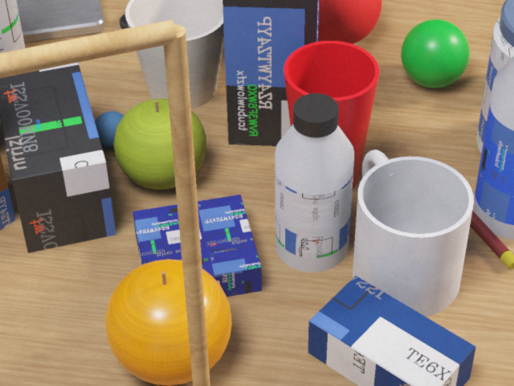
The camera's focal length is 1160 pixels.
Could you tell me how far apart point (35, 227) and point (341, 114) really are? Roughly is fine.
About 23 cm.
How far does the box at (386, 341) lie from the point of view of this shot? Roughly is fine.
About 74 cm.
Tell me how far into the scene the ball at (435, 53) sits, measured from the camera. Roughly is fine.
About 94 cm.
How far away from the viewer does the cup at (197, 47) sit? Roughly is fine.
About 91 cm.
